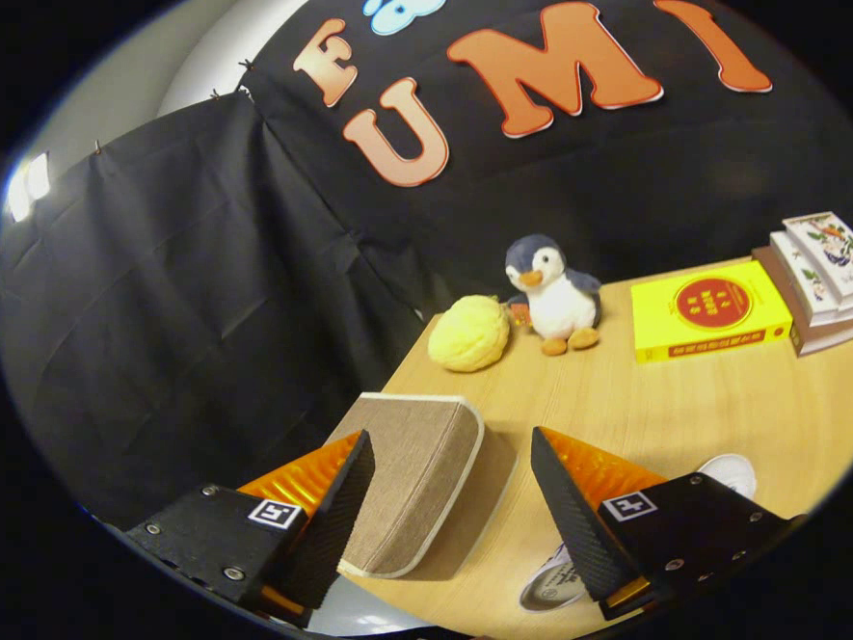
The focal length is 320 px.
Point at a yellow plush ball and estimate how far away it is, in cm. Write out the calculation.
Location: (468, 333)
Opposite edges: (430, 333), (510, 333)
Apparent span = 510 - 430 = 80 px
Real span: about 15.5 cm
Depth = focal length * real span / apparent span = 320 * 15.5 / 80 = 62.0 cm
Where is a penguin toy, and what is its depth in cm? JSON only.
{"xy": [552, 295], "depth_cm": 51.9}
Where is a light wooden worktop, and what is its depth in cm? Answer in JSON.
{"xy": [670, 410], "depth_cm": 32.8}
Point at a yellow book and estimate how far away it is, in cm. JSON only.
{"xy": [709, 309], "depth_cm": 37.1}
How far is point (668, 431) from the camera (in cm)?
30.4
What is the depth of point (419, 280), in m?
1.106
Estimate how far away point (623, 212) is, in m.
0.578
